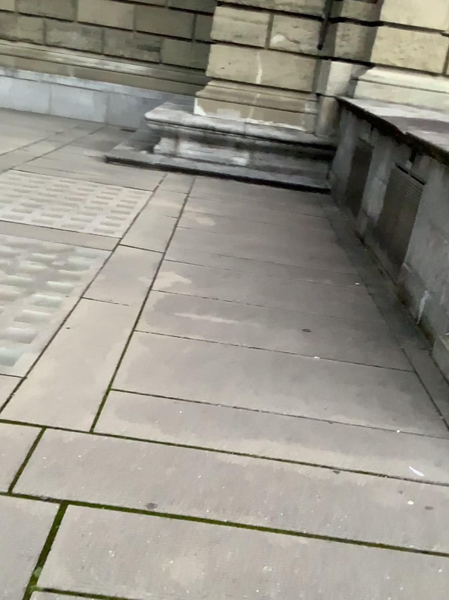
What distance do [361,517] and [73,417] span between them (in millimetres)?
1267

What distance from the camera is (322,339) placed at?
13.2ft

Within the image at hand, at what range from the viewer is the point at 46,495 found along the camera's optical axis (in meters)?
2.24

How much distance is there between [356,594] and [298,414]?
114cm

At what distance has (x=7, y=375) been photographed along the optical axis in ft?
9.82

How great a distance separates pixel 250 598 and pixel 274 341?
2.04 m

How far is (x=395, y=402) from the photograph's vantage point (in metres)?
3.35

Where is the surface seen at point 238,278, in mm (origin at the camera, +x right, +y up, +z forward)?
(109, 160, 4902)

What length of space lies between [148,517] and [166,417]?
2.26 ft

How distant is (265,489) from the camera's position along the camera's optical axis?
2.46 meters

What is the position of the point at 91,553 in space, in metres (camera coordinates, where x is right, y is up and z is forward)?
(-0.43, -0.81, 2.01)

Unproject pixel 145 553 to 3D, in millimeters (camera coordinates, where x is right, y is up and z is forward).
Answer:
(-258, -824, 2048)

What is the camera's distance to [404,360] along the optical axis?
154 inches

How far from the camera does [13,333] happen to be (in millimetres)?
3438

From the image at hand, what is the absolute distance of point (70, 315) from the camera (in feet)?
12.4

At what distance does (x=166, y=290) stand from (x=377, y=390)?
1657mm

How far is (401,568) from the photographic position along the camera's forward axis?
84.8 inches
